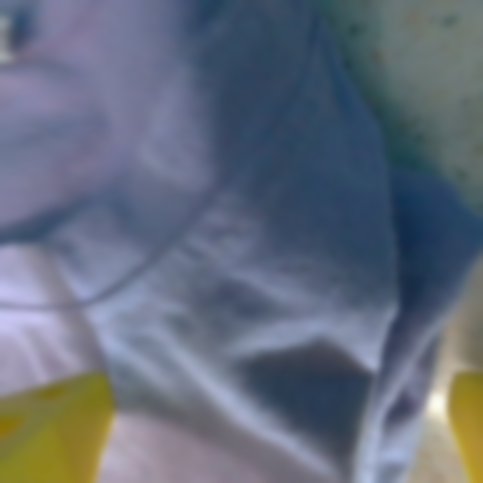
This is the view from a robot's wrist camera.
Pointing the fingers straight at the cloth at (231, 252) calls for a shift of 1.1cm left and 3.2cm up.
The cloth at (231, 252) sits 8.9cm from the camera.
